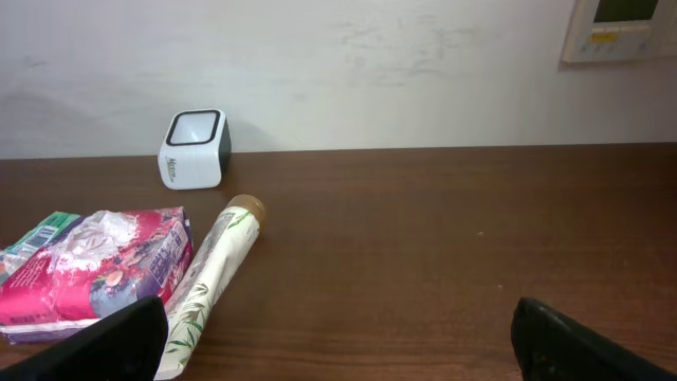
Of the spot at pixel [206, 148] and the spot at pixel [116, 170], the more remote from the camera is the spot at pixel [116, 170].
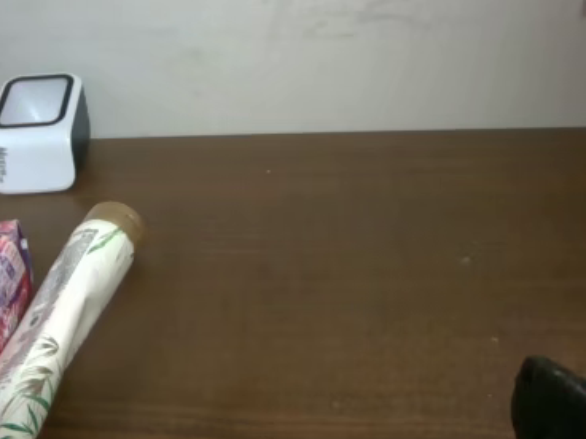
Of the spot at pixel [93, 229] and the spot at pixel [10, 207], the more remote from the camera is the spot at pixel [10, 207].
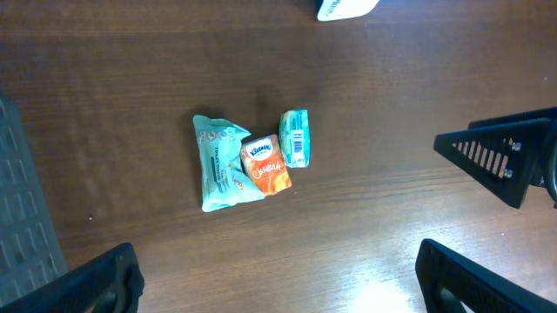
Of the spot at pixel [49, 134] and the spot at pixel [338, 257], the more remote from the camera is the spot at pixel [338, 257].
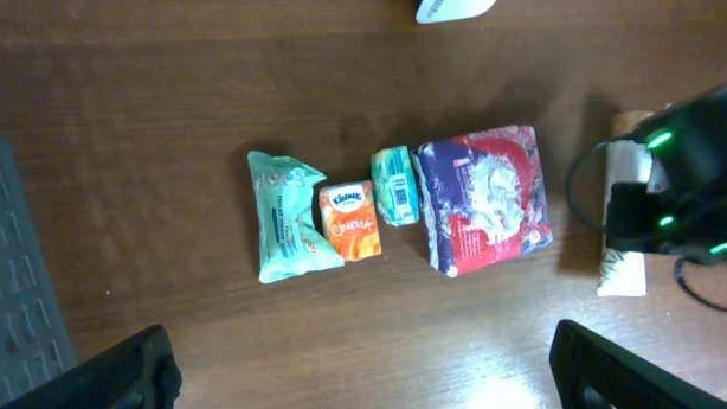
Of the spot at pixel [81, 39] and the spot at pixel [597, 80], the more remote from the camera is the spot at pixel [597, 80].
